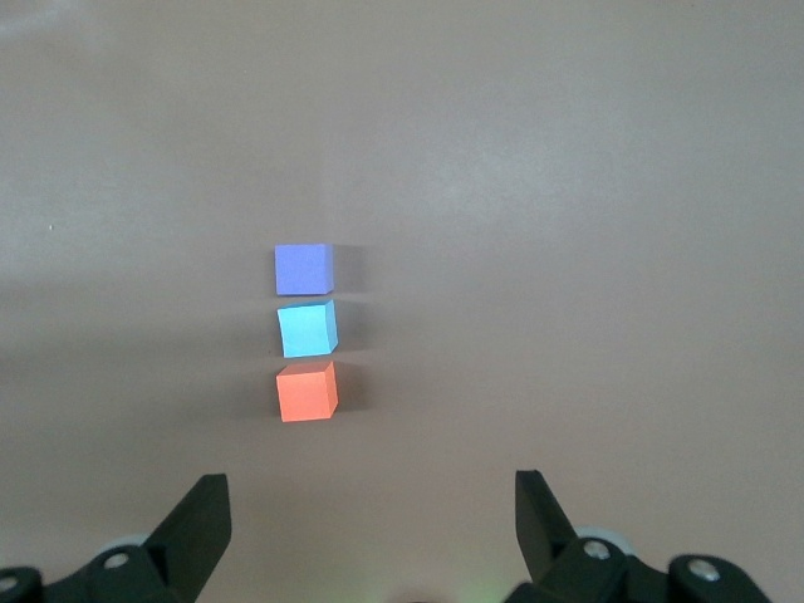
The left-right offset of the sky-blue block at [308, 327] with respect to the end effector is 103 mm to the left.
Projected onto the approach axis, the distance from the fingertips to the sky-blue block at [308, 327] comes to 432 mm.
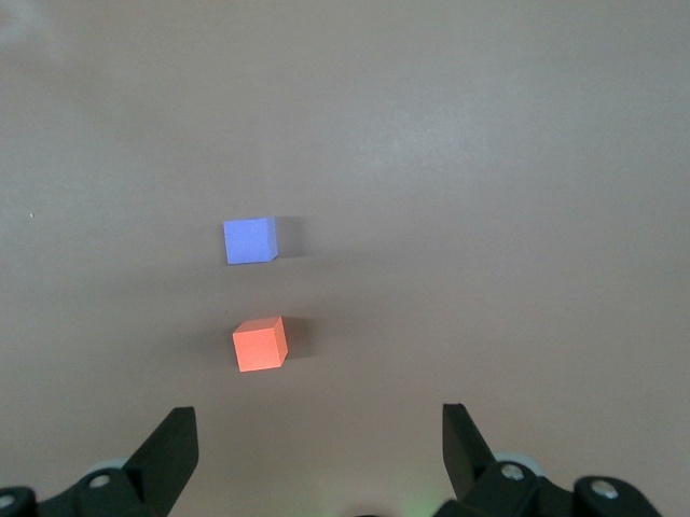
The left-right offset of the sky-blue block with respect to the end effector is 120 mm to the left.
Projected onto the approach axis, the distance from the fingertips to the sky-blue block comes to 424 mm.
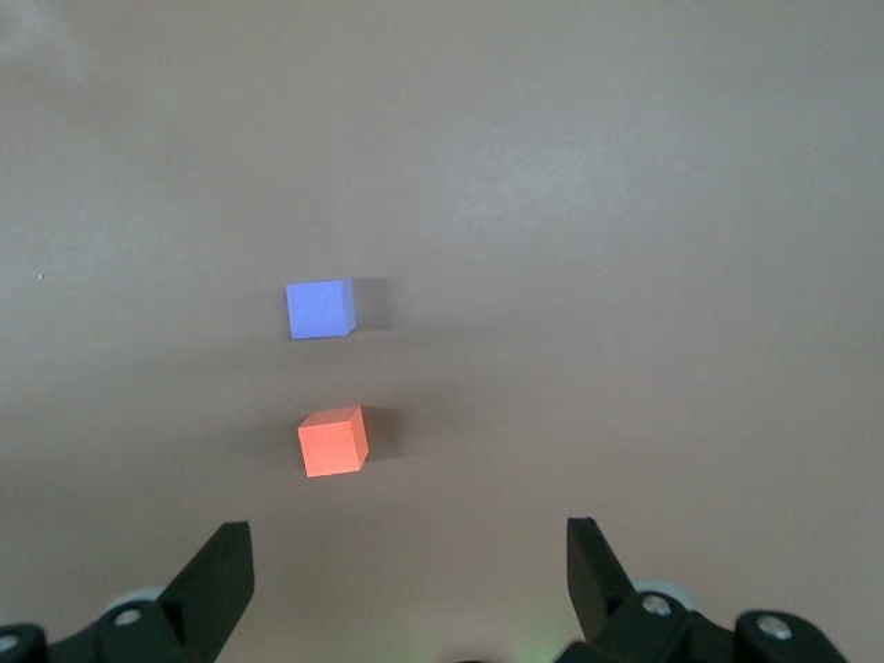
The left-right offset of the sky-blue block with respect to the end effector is 120 mm to the left.
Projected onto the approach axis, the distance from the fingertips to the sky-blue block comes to 424 mm.
